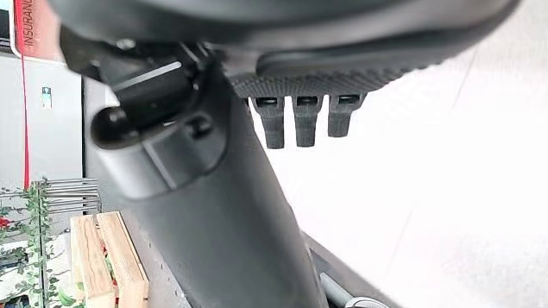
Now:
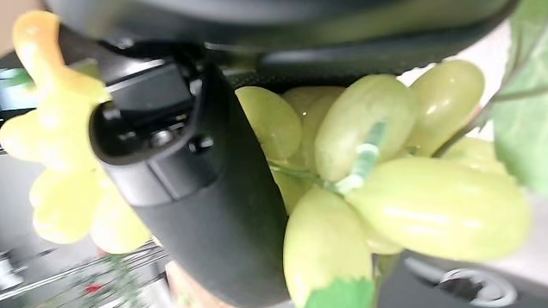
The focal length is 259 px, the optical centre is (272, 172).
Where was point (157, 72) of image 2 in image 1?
moved
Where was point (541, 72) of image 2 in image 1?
out of view
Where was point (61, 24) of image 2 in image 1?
on the gripper
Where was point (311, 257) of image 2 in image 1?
out of view
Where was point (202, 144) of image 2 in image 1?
moved
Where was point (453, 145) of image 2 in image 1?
out of view
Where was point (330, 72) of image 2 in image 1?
on the gripper
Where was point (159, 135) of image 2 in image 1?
moved
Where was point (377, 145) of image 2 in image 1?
out of view
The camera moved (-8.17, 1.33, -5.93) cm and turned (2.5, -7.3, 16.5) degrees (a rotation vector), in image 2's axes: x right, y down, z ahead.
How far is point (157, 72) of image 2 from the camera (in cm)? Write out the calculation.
Match in image 1: it moved, so can't triangulate
Depth ~ 4.8 cm
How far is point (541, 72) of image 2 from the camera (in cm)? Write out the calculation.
Match in image 1: out of view, so can't triangulate
Depth ~ 6.2 cm
